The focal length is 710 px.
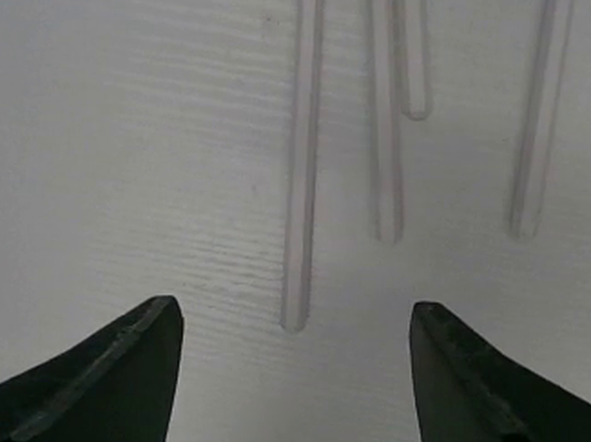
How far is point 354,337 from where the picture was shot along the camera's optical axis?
0.750ft

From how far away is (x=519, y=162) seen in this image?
0.678 ft

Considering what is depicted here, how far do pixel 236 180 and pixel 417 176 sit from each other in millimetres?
55

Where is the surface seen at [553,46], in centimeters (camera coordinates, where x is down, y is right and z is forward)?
(-4.9, 7.2, 19.5)

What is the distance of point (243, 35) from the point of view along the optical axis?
0.20m

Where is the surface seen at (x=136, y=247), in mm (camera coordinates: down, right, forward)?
(8, -50, 227)

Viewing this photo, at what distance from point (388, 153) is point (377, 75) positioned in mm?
23

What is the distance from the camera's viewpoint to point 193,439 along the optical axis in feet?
0.81

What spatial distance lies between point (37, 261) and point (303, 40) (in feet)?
0.37

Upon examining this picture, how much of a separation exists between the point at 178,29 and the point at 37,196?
0.07 meters

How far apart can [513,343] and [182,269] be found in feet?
0.36

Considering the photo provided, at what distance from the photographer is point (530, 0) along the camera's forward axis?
0.19 metres

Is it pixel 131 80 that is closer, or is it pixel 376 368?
pixel 131 80

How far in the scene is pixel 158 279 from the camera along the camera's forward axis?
0.752 feet

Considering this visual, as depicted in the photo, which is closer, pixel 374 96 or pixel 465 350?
pixel 465 350

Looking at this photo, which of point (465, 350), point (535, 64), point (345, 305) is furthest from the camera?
point (345, 305)

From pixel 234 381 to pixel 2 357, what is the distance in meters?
0.08

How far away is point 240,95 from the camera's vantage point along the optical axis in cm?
20.9

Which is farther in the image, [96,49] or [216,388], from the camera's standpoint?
[216,388]

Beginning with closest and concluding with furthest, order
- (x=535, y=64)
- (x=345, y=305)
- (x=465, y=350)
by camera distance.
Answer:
(x=465, y=350) < (x=535, y=64) < (x=345, y=305)

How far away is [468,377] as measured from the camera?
0.10 m

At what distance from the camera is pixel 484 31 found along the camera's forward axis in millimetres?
197

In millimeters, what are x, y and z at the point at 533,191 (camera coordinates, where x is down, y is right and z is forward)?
(-9, 70, 207)
